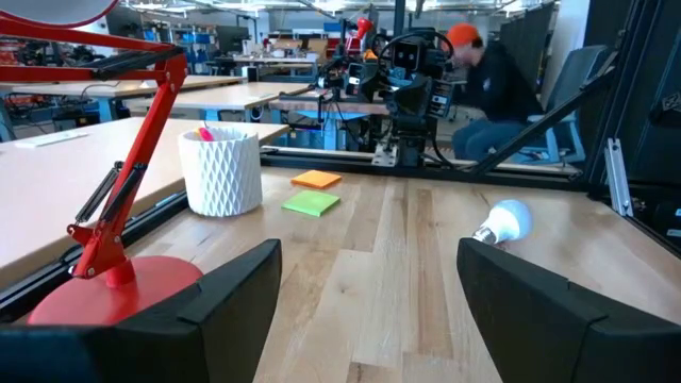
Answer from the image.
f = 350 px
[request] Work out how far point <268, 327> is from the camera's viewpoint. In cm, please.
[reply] 9.4
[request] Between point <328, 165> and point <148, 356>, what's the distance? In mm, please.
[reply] 734
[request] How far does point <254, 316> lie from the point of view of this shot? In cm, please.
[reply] 8.2
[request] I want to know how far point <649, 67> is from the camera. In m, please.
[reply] 0.594
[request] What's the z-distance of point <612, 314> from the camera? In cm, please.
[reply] 6.1
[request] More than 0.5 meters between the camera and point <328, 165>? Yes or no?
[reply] yes
